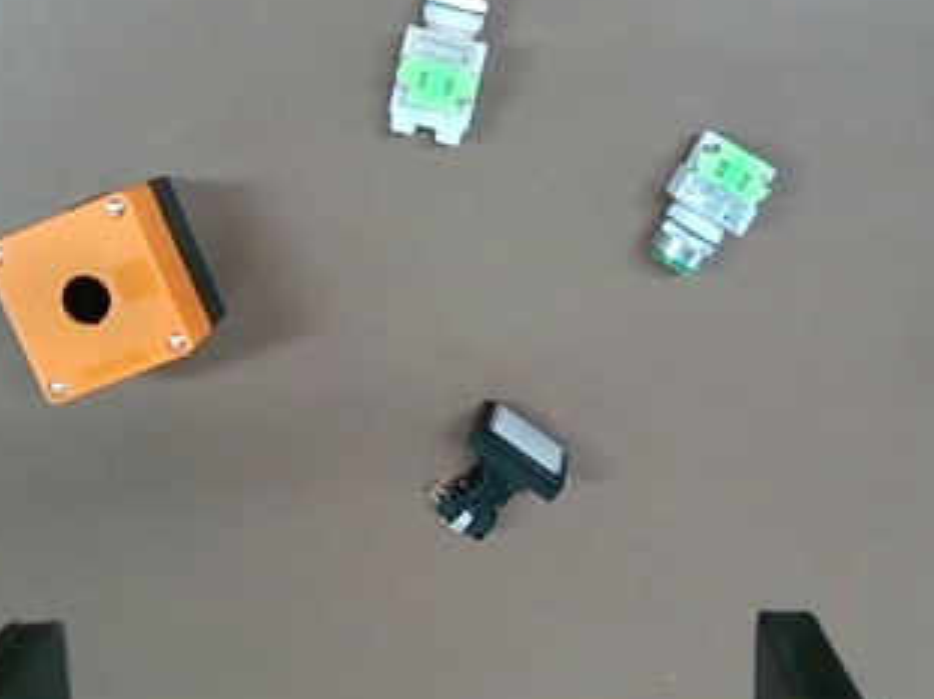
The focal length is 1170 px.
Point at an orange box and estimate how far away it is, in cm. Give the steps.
Pixel: (106, 289)
Edges: (14, 329), (199, 252)
Apparent size = √((199 − 14)² + (329 − 252)²) = 200 px
Actual size ≈ 8.8 cm
Distance = focal length × actual size ÷ apparent size = 1170 × 8.8 ÷ 200 = 51.5 cm
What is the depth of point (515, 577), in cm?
59.3
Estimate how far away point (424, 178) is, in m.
0.561
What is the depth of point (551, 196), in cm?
56.2
